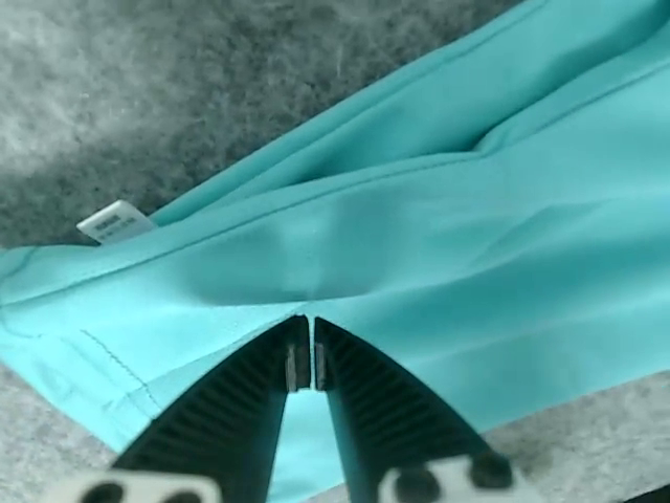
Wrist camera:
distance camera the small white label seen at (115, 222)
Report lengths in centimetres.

12.6cm

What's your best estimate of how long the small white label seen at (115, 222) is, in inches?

0.7in

